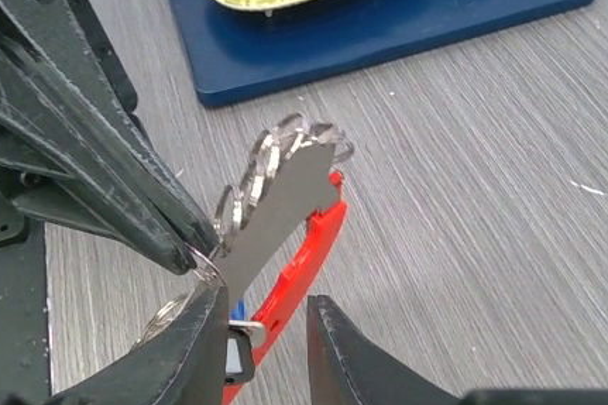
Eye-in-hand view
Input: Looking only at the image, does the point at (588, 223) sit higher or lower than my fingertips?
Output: Higher
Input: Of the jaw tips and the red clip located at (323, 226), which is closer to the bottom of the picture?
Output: The jaw tips
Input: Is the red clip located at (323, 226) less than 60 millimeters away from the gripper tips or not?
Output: Yep
